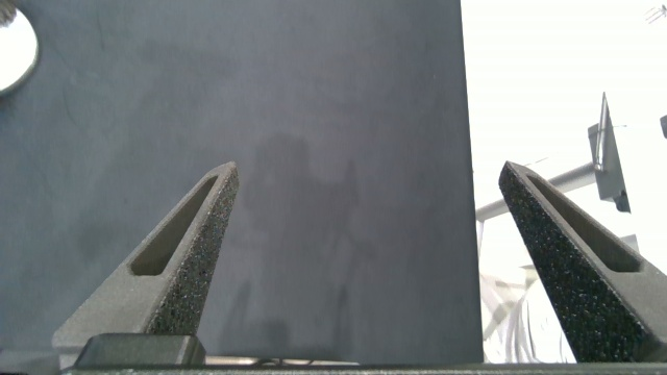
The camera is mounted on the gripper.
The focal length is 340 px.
| the spot at (260, 136) camera depth | 40.7 centimetres |
| the spot at (304, 184) camera depth | 40.2 centimetres |
| the spot at (26, 235) camera depth | 32.0 centimetres |
